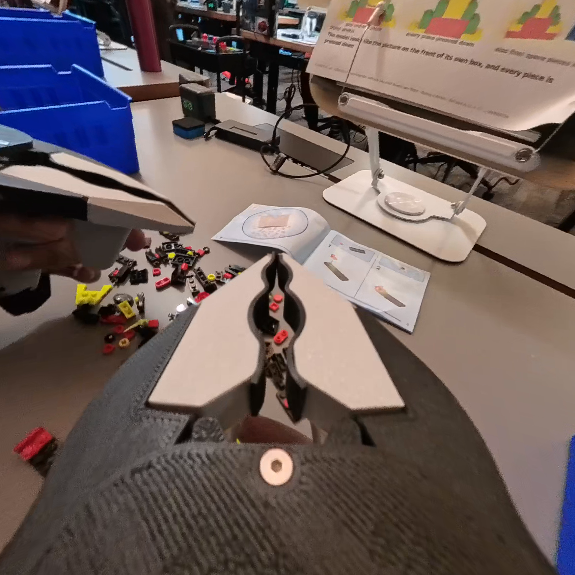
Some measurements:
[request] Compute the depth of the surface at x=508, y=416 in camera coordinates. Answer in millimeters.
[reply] ~232 millimeters
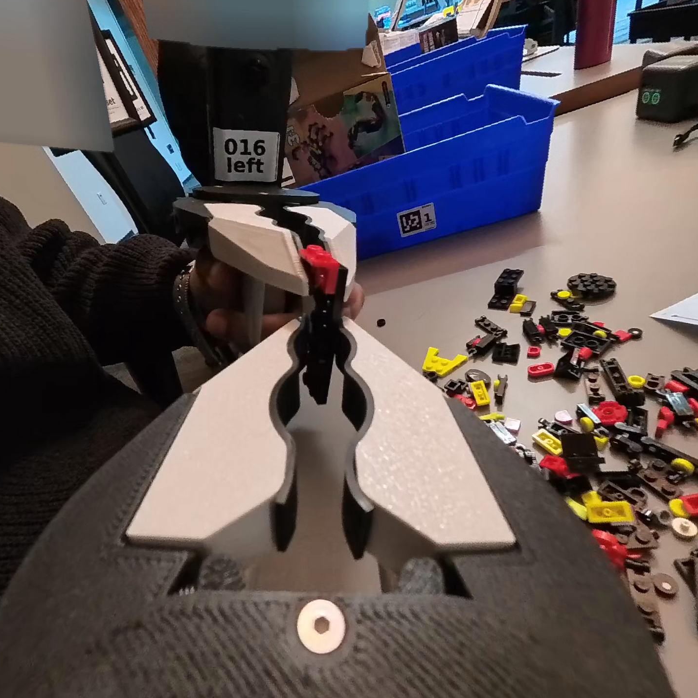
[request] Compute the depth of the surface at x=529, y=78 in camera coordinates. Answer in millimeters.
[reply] ~881 millimeters
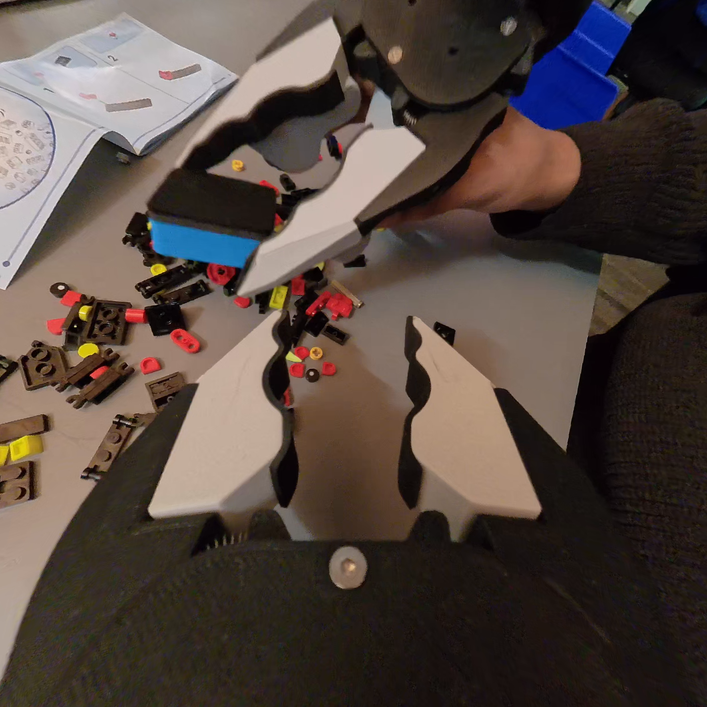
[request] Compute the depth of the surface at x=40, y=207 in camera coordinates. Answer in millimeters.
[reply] ~168 millimeters
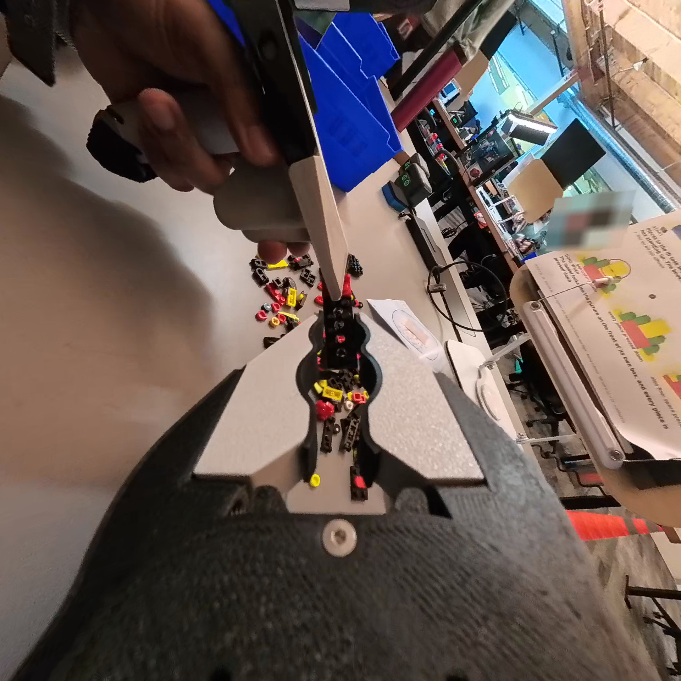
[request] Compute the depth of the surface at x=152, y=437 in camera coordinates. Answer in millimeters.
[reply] ~151 millimeters
